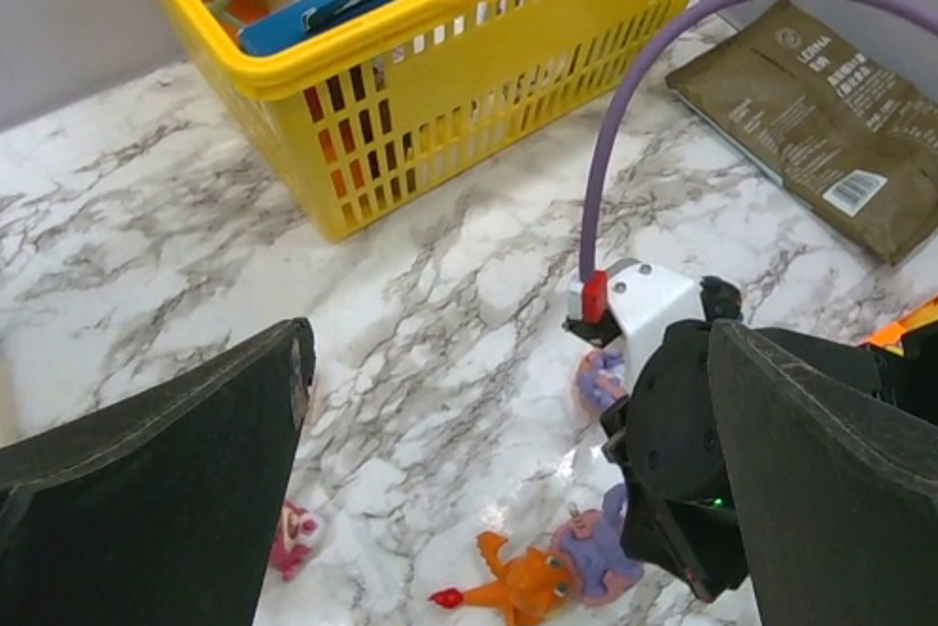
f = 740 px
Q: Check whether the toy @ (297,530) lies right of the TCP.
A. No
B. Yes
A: A
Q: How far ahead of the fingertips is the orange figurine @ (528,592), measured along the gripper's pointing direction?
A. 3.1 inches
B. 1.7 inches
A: B
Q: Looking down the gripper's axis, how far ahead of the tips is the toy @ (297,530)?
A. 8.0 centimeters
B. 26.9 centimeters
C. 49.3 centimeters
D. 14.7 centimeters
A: A
